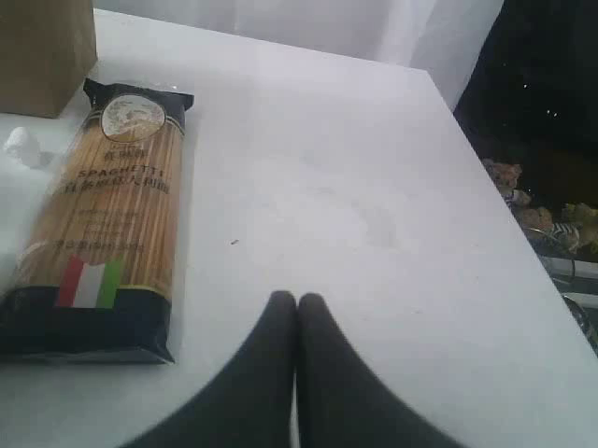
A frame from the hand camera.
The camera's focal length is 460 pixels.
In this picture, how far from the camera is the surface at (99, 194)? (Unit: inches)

Approximately 12.8 in.

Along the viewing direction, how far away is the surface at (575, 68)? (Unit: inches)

I'd estimate 77.3 in.

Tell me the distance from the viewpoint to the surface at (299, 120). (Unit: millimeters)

About 516 mm from the camera.

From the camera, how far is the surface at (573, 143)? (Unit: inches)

85.6 in, roughly.

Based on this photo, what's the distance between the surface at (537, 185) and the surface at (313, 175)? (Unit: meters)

Somewhere around 1.639 m.

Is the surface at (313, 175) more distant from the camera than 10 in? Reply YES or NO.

YES

